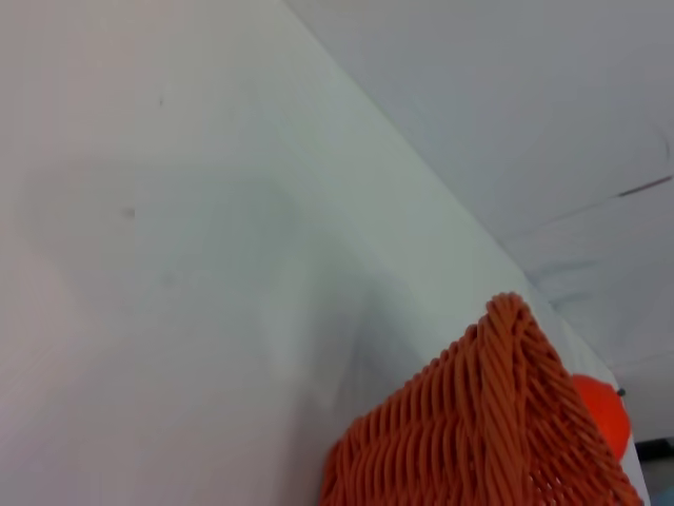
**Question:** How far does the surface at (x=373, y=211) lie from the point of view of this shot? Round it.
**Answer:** About 0.43 m.

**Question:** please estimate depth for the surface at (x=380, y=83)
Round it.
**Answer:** Roughly 0.49 m from the viewpoint.

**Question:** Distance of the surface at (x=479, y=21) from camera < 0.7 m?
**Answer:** yes

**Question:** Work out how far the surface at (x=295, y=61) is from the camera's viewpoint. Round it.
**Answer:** That's 0.42 m.

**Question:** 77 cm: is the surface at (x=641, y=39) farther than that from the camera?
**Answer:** no

